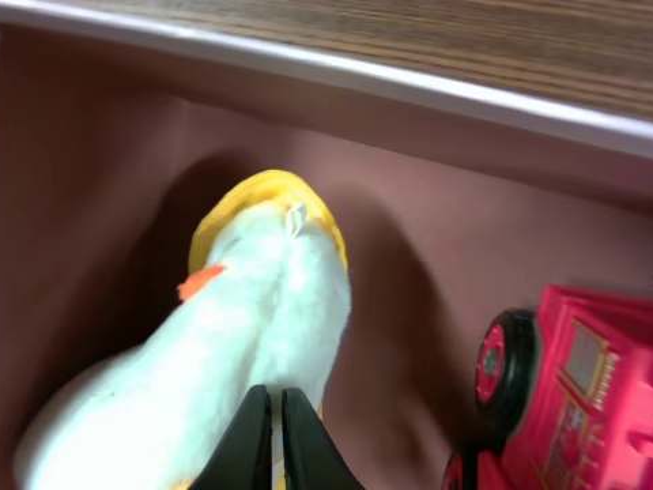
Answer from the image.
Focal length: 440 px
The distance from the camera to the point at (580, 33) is 133 millimetres.
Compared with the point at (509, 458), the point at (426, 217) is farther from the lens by 26 millimetres.
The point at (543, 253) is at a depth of 140 millimetres.
